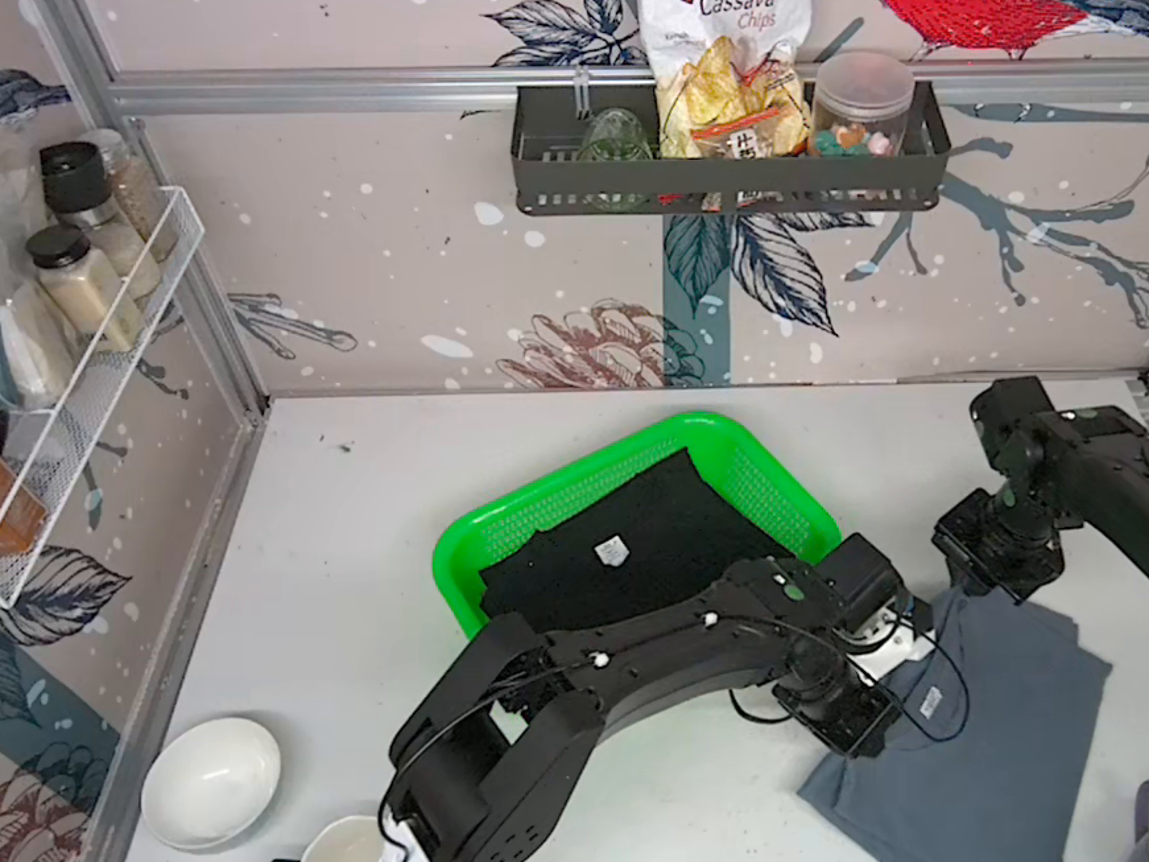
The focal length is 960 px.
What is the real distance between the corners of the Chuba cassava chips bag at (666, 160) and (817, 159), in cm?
14.3
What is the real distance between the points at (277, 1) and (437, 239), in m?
0.298
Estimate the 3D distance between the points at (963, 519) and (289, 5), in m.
0.789
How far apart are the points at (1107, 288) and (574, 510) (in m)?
0.730
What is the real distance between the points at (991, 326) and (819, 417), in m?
0.255
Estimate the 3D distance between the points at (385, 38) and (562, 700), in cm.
72.1
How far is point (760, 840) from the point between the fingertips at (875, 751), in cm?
13.1
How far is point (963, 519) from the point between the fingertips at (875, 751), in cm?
22.6
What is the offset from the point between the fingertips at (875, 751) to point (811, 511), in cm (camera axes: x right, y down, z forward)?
-3.7, -21.3, 12.7
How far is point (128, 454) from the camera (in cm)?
101.7
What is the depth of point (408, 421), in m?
1.229
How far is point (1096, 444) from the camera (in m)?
0.686
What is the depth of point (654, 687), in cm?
58.0
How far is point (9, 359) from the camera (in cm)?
70.1
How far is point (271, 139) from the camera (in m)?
1.021
